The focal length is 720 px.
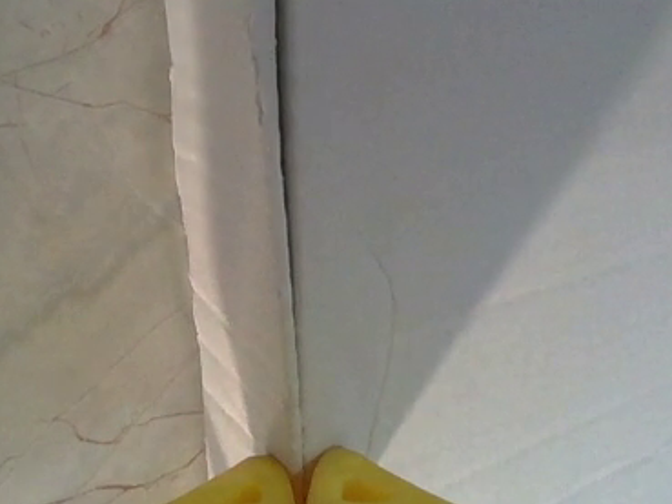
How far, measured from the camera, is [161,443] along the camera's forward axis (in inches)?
4.34

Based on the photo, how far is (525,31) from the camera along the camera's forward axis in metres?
0.093

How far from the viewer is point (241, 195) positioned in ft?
0.261

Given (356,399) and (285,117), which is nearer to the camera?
(285,117)

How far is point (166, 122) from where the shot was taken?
0.315ft

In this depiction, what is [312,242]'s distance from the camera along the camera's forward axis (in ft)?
0.273

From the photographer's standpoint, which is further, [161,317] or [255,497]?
[161,317]

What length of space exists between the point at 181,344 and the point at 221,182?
0.035 m

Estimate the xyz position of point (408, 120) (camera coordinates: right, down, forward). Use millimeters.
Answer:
(9, -16, 86)

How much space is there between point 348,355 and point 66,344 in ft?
0.128

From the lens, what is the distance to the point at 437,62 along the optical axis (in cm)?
8.6

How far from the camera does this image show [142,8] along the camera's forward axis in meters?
0.090

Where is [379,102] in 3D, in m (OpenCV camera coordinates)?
(0.005, -0.017, 0.083)

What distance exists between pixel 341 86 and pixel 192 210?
0.031m

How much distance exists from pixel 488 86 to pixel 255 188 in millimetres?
35

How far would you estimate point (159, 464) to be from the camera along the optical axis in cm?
11.1

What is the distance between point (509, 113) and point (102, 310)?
0.203 ft

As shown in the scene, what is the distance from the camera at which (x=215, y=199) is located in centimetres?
8.4

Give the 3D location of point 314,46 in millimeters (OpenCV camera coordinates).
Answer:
(-2, -22, 75)
